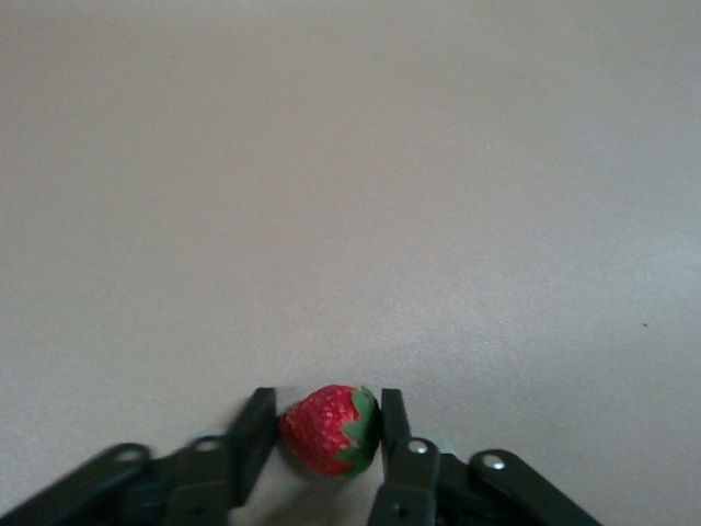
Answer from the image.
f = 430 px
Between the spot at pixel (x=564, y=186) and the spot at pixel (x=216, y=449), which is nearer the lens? the spot at pixel (x=216, y=449)
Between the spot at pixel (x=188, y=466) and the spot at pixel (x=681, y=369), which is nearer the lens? the spot at pixel (x=188, y=466)
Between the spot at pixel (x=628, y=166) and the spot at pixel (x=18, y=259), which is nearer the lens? the spot at pixel (x=18, y=259)
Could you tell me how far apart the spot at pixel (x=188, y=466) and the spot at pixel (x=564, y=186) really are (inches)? approximately 9.1 in
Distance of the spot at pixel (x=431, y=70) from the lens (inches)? approximately 10.0 in
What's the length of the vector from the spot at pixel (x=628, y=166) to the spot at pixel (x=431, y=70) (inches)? approximately 5.4 in
